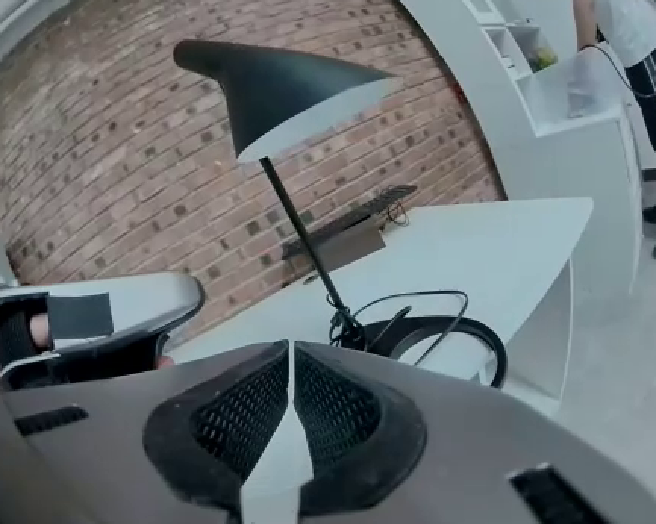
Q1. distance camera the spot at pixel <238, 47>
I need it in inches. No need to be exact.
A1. Approximately 6 in.

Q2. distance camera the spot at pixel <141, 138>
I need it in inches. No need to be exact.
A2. Approximately 21 in.

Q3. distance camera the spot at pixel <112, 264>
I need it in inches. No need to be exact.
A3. Approximately 23 in.

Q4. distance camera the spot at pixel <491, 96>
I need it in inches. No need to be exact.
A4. Approximately 29 in.

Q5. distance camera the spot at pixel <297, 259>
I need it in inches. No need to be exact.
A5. Approximately 30 in.

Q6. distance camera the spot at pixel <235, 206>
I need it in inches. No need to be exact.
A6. Approximately 27 in.

